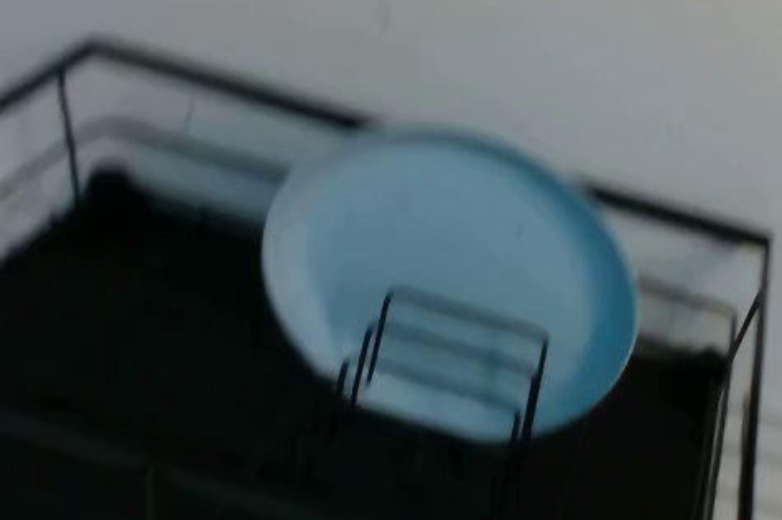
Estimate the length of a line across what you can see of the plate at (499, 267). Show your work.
Physical span ≈ 15.0 cm
Edges: (406, 419), (494, 143)
Apparent span = √((494 − 406)² + (419 − 143)²) = 290 px
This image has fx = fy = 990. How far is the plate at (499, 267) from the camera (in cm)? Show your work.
Distance = focal length × physical span / apparent span = 990 × 15.0 / 290 = 51.2 cm
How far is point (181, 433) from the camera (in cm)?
48.6
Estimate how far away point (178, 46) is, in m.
0.561
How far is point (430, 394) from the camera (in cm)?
52.3
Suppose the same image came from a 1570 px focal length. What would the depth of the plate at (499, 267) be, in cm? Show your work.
Distance = focal length × physical span / apparent span = 1570 × 15.0 / 290 = 81.2 cm
